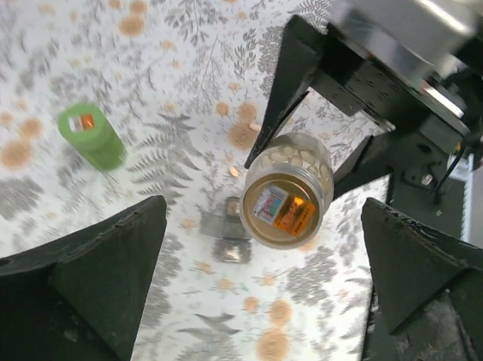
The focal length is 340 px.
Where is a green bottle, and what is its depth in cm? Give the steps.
Position in the image: (83, 125)
Opposite edges: (78, 151), (108, 122)
Span in pixels = sqrt((108 - 78)^2 + (151 - 122)^2) = 42 px
Physical span: about 4.9 cm
Depth = focal length * physical span / span in pixels = 340 * 4.9 / 42 = 39.7 cm
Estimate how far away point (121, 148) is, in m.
0.453
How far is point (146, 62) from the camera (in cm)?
53.1
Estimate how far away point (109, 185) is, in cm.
46.0
